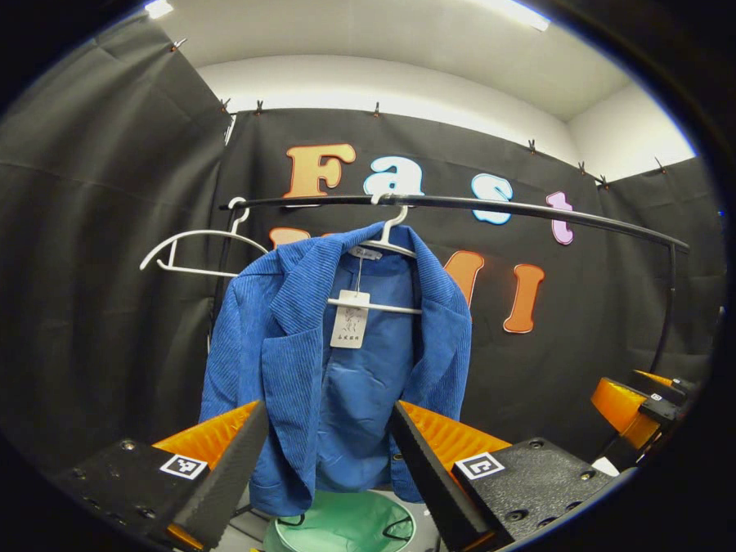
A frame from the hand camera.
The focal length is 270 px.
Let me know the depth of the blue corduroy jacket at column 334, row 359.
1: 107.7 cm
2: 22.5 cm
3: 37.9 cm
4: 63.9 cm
3
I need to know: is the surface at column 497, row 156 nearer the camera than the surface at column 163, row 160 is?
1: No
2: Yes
1
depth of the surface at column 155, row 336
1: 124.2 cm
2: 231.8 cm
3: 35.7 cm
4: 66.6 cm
4
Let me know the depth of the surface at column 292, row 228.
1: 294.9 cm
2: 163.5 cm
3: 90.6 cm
3
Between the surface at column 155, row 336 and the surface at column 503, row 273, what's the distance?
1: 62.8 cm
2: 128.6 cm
2
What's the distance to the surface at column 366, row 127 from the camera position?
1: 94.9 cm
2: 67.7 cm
1
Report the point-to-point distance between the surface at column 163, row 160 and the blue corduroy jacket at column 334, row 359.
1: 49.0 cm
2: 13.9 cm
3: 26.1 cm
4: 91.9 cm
4
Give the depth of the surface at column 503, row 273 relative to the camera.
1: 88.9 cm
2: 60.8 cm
1
